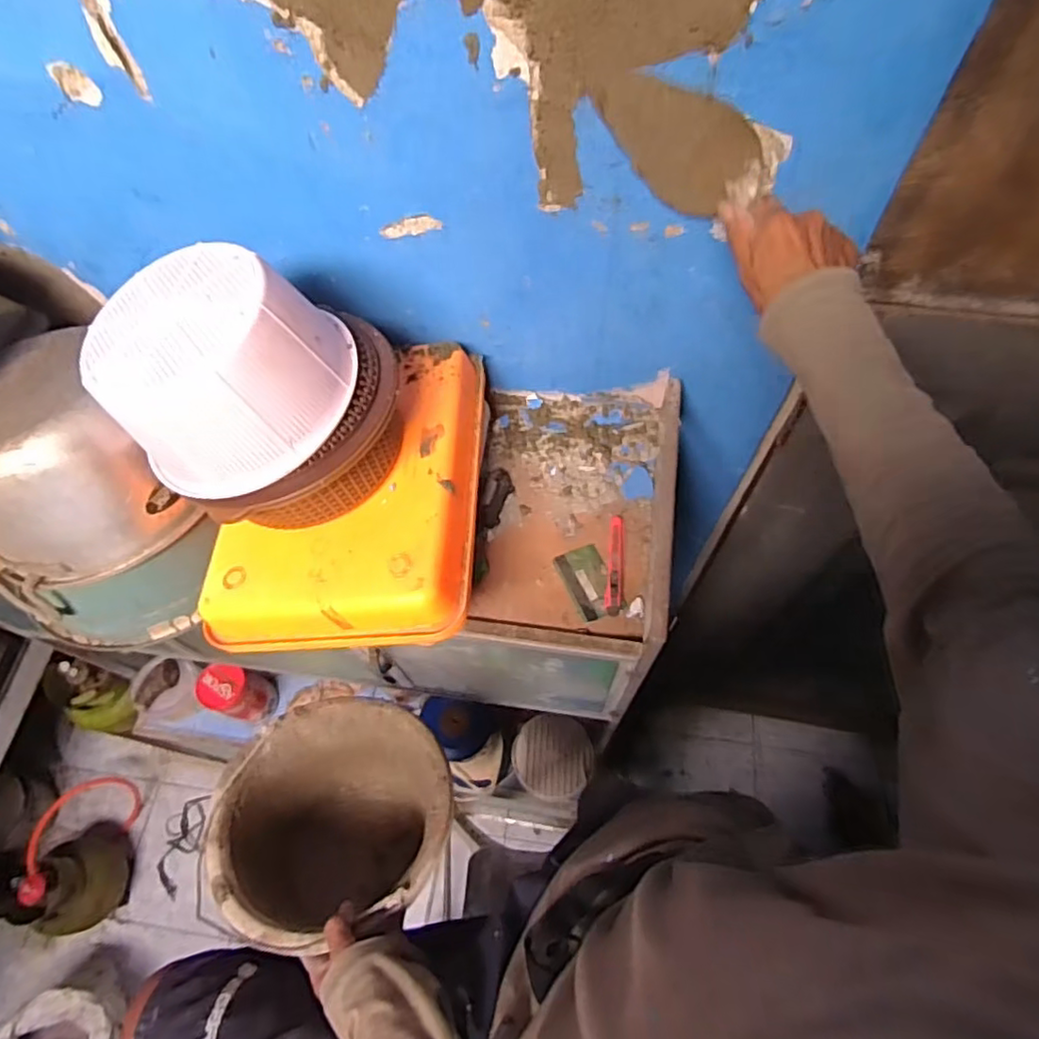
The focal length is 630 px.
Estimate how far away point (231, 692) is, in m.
1.260
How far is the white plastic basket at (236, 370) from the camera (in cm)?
51.4
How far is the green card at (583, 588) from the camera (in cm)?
70.2
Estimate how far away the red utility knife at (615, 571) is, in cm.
70.7
